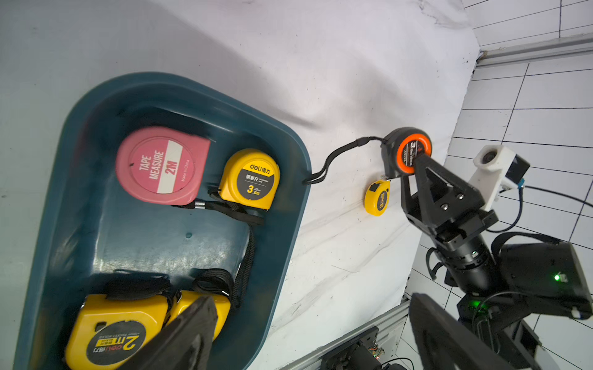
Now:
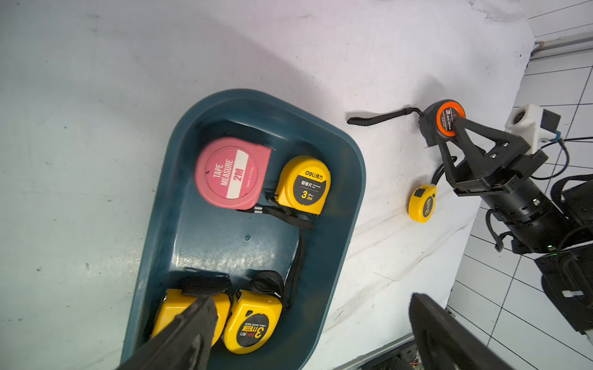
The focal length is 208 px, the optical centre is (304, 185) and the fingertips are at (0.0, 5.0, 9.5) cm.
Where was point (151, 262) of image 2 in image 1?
[48, 265]
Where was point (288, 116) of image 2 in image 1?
[228, 107]
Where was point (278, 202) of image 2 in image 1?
[222, 197]
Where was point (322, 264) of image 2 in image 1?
[271, 260]
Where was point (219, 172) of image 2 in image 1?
[147, 164]
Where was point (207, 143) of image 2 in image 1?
[131, 132]
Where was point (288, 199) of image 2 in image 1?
[232, 194]
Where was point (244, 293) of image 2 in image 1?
[184, 294]
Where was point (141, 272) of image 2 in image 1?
[35, 277]
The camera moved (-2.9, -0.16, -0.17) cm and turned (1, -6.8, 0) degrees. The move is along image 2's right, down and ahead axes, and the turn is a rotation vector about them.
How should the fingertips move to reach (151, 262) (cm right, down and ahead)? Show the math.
Match in image 1: (48, 265)
Lens distortion: small
Without the rotation = (48, 265) rotated by (-1, 6.8, 0) degrees = (101, 259)
Parallax in x = 101 − 151 = -50 px
Pixels from centre = 101 − 304 = -203 px
Depth = (focal length × move right − pixels from centre × move ahead) / parallax = (208 × (-2.9) − (-203) × (-0.17)) / (-50) = (-603.2 − 34.51) / (-50) = -637.71 / (-50) = 12.8 cm
Right of the camera ≈ -9.5 cm
Down from the camera ≈ 4.4 cm
Offset = (right, down, depth) − fingertips = (-9.5, 4.4, 12.8) − (0.0, 5.0, 9.5) = (-9.5, -0.6, 3.3) cm
Between the fingers? no
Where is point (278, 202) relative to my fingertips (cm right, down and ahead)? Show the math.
Match in image 1: (222, 197)
Lens distortion: small
Without the rotation = (222, 197) rotated by (-1, 6.8, 0) degrees = (249, 200)
Parallax in x = 249 − 278 = -29 px
Pixels from centre = 249 − 304 = -55 px
Depth = (focal length × move right − pixels from centre × move ahead) / parallax = (208 × (-2.9) − (-55) × (-0.17)) / (-29) = (-603.2 − 9.35) / (-29) = -612.55 / (-29) = 21.1 cm
Right of the camera = (x − centre x) × depth / focal length = (278 − 304) × 21.1 / 208 = -2.6 cm
Down from the camera = (y − centre y) × depth / focal length = (202 − 185) × 21.1 / 208 = 1.7 cm
Offset = (right, down, depth) − fingertips = (-2.6, 1.7, 21.1) − (0.0, 5.0, 9.5) = (-2.6, -3.3, 11.6) cm
Between the fingers? no
